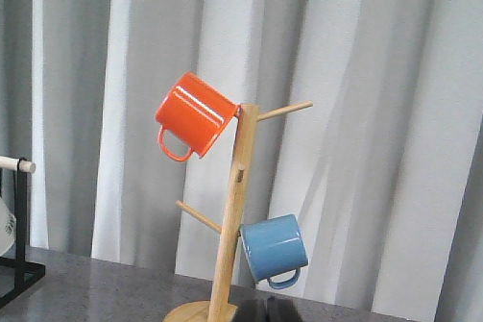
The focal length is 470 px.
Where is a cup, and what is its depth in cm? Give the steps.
Position in the image: (195, 112)
Edges: (163, 102), (215, 139)
Apparent size = √((215 - 163)² + (139 - 102)²) = 64 px
True size ≈ 6.6 cm
Depth = focal length · true size / apparent size = 470 · 6.6 / 64 = 48.5 cm
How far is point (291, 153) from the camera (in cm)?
68.0
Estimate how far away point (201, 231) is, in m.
0.73
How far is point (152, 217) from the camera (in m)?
0.76
